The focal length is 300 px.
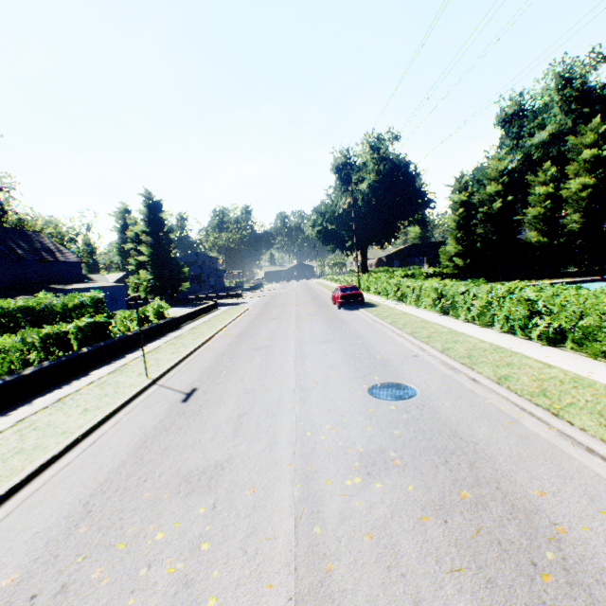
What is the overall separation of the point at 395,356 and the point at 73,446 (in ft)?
27.9

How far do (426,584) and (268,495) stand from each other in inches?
82.1

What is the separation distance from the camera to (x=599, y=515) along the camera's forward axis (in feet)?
11.1

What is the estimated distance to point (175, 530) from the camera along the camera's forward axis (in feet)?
12.1

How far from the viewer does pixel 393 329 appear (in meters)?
13.5

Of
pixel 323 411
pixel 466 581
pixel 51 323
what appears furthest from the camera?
pixel 51 323

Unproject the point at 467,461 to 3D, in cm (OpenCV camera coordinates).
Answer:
(241, 233, 445)

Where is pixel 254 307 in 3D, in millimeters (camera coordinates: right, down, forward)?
(-4710, 412, 29266)

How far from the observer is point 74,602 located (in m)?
2.95

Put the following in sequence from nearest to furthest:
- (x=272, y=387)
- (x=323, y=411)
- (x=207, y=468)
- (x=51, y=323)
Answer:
1. (x=207, y=468)
2. (x=323, y=411)
3. (x=272, y=387)
4. (x=51, y=323)

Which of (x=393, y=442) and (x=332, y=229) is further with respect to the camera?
(x=332, y=229)

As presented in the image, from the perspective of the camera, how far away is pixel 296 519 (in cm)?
369

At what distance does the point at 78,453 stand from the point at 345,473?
5034mm

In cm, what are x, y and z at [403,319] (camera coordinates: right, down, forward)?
(512, 84, 1538)

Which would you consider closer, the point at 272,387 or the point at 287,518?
the point at 287,518

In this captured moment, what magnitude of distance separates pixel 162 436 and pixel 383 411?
446 centimetres

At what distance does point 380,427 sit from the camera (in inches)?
220

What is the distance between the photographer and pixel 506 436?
4.97 meters

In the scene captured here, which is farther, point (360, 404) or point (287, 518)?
point (360, 404)

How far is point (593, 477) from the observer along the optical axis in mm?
3936

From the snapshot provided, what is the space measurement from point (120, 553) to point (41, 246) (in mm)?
45402

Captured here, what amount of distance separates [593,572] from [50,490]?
6.87 metres

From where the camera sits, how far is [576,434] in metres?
4.70
